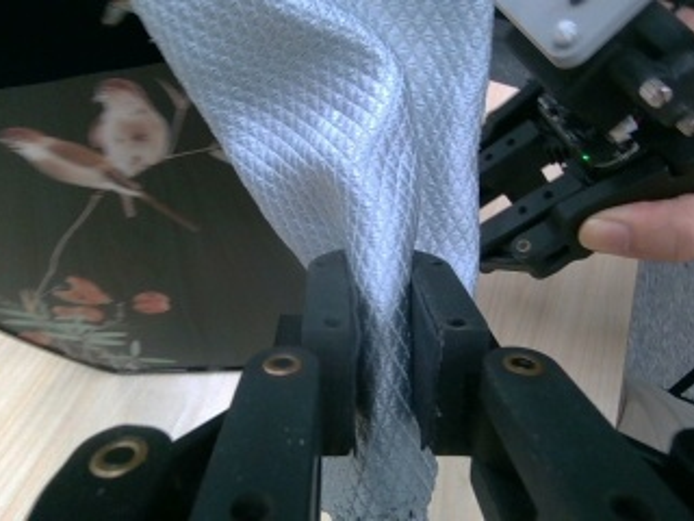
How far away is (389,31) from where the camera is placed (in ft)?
0.289

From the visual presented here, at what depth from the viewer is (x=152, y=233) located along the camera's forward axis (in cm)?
16.3

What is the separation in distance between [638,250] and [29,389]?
0.309 metres

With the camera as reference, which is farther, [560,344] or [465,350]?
[560,344]

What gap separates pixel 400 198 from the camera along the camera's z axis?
0.274 ft

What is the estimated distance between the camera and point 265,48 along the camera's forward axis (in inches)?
3.35

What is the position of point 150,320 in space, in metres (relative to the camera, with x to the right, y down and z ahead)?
(-0.091, 0.027, 0.213)

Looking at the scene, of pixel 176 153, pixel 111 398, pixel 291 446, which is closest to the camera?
pixel 291 446

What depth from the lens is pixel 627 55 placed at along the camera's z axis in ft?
0.453

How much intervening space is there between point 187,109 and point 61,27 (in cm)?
3.2

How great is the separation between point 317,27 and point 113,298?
0.509 ft

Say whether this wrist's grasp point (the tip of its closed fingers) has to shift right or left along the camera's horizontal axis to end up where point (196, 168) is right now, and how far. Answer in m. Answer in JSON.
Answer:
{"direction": "left", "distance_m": 0.051}

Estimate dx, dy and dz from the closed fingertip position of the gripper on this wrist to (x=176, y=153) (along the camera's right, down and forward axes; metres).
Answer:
(-0.055, -0.039, 0.020)

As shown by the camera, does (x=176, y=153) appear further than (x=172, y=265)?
No

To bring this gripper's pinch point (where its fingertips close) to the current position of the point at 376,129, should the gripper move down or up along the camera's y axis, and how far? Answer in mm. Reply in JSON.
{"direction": "up", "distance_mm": 30}

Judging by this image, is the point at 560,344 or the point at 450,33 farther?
the point at 560,344

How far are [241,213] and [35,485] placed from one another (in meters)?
0.207

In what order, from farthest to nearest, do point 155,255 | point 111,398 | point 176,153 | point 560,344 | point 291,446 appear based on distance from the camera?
point 560,344, point 111,398, point 155,255, point 176,153, point 291,446

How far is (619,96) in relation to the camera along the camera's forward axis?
5.86 inches

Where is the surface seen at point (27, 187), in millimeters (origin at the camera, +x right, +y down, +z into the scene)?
(-98, -22, 140)

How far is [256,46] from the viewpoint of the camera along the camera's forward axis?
3.34 inches

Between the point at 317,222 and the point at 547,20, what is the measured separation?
101 mm

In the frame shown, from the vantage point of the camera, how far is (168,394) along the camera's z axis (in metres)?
0.267

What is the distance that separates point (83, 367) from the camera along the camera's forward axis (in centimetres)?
27.0

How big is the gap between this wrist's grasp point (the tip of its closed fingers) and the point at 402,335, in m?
0.033

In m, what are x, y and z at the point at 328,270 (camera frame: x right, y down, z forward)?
(-0.003, 0.002, 0.083)
